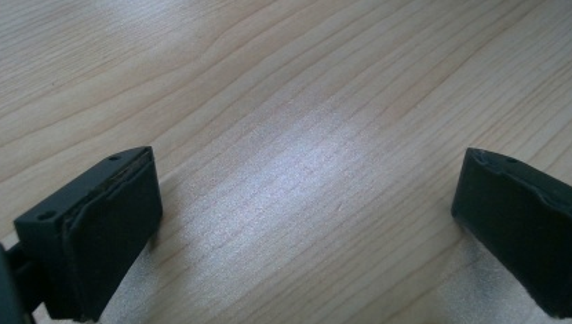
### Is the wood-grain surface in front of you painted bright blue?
No, it's light tan.

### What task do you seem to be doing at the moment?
No clear task is visible; my gripper is just open over a bare surface.

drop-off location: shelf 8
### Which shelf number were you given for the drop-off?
Shelf 8.

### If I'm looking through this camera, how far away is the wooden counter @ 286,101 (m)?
About 0.113 metres.

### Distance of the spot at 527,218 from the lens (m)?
About 0.062 metres.

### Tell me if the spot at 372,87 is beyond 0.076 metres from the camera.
Yes.

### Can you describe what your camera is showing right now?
I see a light wood-grain surface with a soft patch of glare, and my two dark gripper fingers at the left and right edges.

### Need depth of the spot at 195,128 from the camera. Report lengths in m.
About 0.108 metres.

